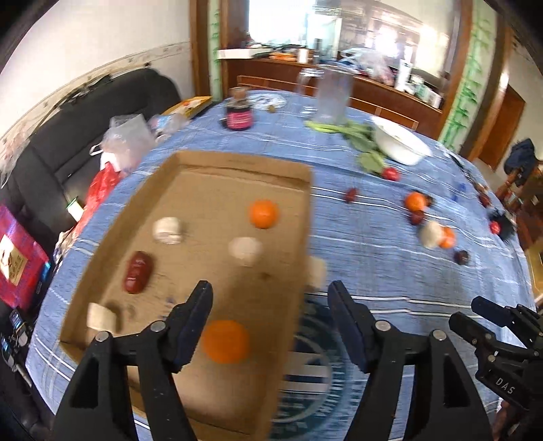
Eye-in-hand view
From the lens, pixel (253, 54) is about 80 centimeters away.
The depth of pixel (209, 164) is 28 centimeters.
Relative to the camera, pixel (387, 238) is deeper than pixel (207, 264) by 4 centimeters.
